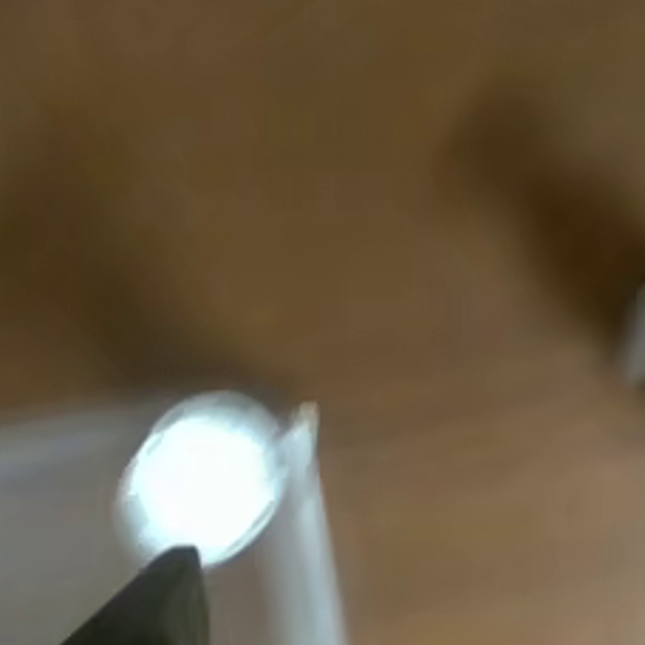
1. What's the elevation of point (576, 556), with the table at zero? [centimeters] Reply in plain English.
Its height is 0.0 cm.
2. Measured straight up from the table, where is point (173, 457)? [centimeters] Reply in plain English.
Its height is 14.1 cm.
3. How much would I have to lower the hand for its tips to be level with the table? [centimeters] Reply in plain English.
The tips are 25.5 cm up.
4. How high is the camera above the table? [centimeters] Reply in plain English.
It's 35.1 cm up.
